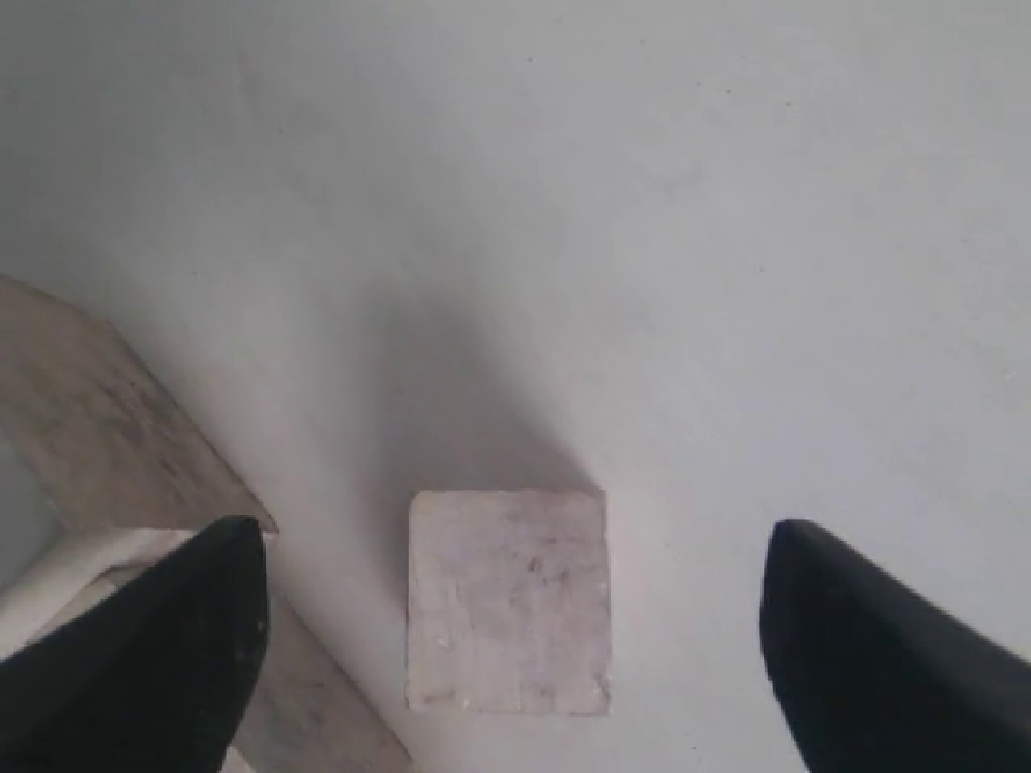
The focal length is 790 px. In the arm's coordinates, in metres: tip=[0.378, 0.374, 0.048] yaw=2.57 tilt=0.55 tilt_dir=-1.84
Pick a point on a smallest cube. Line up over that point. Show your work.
Smallest cube: pixel (508, 609)
Where the gripper would land: (533, 551)
Gap right in the image ~ -0.004 m
Gap up in the image ~ -0.010 m
Image right, in the arm's axes = (cos(yaw), sin(yaw)) = (cos(2.57), sin(2.57)) = (-0.841, 0.541)
Image up, in the arm's axes = (-sin(yaw), cos(yaw)) = (-0.541, -0.841)
Move = gap right * image right + gap up * image up = -0.004 * (-0.841, 0.541) + (-0.010) * (-0.541, -0.841) = (0.009, 0.006) m
New position = tip + move = (0.378, 0.374) + (0.009, 0.006) = (0.387, 0.380) m
Length of the move = sqrt(0.009**2 + 0.006**2) = 0.011 m
Lined up before moving (within 0.02 m)? 0.011 < 0.02, so yes
